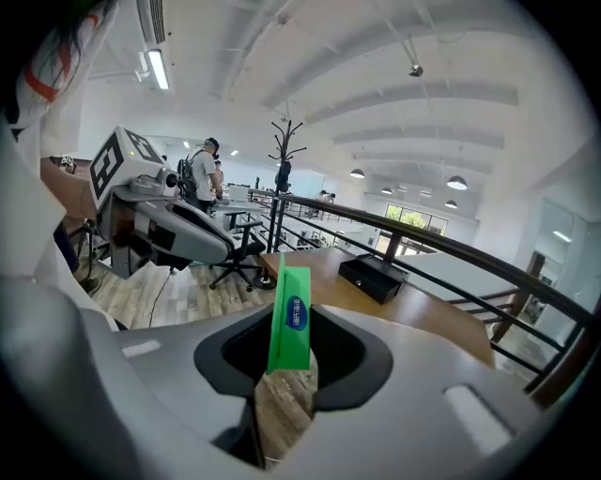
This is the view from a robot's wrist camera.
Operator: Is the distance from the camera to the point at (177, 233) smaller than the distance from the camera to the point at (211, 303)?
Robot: Yes.
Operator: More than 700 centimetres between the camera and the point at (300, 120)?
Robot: No.
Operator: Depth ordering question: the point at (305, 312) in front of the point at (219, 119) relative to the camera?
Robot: Yes.
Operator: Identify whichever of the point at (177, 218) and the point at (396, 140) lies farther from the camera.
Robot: The point at (396, 140).
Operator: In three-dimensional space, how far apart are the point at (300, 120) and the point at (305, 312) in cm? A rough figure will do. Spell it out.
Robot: Five hundred forty-nine centimetres.
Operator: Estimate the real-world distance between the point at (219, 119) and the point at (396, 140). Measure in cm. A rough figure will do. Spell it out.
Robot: Five hundred fifty-one centimetres.
